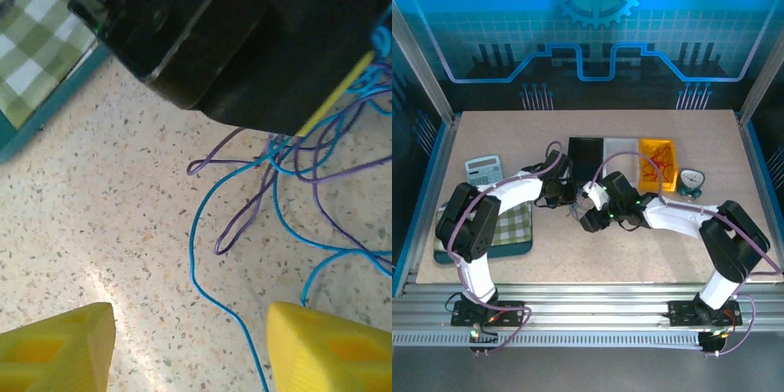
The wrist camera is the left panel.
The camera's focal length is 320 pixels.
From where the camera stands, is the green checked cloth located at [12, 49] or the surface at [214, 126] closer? surface at [214, 126]
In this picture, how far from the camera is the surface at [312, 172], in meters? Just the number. 0.163
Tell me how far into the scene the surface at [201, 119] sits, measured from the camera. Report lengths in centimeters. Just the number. 18.9
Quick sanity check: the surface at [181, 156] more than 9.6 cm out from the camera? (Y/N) Y.
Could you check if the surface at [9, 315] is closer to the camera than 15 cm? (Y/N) N.
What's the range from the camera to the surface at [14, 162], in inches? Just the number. 8.8
